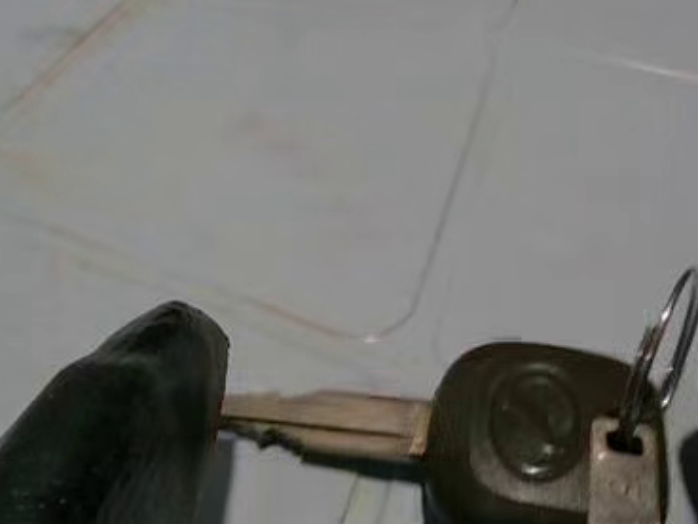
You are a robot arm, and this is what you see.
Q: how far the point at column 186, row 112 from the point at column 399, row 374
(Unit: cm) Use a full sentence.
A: The distance from the point at column 186, row 112 to the point at column 399, row 374 is 9.3cm.
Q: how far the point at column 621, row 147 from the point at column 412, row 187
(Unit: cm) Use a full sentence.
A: The distance from the point at column 621, row 147 to the point at column 412, row 187 is 5.1cm.
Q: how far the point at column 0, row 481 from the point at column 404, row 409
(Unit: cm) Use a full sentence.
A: The distance from the point at column 0, row 481 to the point at column 404, row 409 is 6.7cm.
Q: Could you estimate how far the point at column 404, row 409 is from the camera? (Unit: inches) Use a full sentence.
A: The camera sees the point at column 404, row 409 at a depth of 4.7in.
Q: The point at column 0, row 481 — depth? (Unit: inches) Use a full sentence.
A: Looking through the camera, the point at column 0, row 481 is about 2.5in away.
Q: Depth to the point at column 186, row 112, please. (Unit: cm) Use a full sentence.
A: Seen from the camera, the point at column 186, row 112 lies at a depth of 18.7cm.
